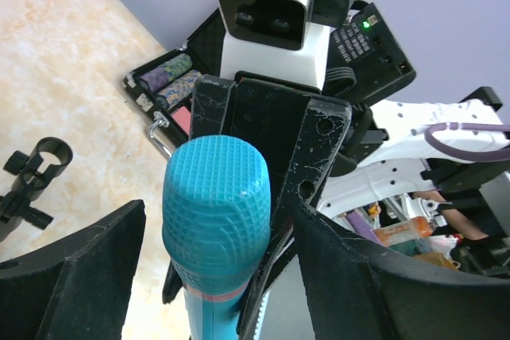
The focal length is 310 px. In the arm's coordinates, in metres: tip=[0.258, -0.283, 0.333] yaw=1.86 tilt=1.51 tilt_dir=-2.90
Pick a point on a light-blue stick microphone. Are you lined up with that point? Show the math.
Light-blue stick microphone: at (216, 184)
Going straight down, the gripper lands at: (46, 312)
Gap right in the image: about -0.029 m (as if seen from straight overhead; perspective puts the point's pixel right of the landing spot)
Gap up in the image: about -0.016 m (as if seen from straight overhead; perspective puts the point's pixel above the landing spot)
Image right, in the arm's axes = (cos(yaw), sin(yaw)) = (cos(1.86), sin(1.86)) = (-0.285, 0.958)
Image up, in the arm's axes = (-sin(yaw), cos(yaw)) = (-0.958, -0.285)
Move = gap right * image right + gap up * image up = -0.029 * (-0.285, 0.958) + (-0.016) * (-0.958, -0.285) = (0.024, -0.023) m
Goal = tip + move = (0.258, -0.283) + (0.024, -0.023) = (0.282, -0.306) m
Distance to move = sqrt(0.024^2 + (-0.023)^2) = 0.033 m
Lined up (within 0.02 m)? 0.033 >= 0.02, so no
